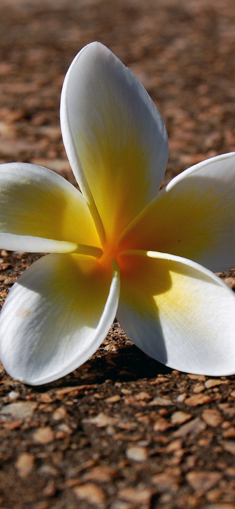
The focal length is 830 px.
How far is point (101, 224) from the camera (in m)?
0.160
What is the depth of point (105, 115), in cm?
16.3
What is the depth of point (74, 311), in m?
0.152
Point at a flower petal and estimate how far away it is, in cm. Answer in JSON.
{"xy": [112, 137], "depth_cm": 16.4}
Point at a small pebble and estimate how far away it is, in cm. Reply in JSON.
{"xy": [203, 480], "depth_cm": 13.3}
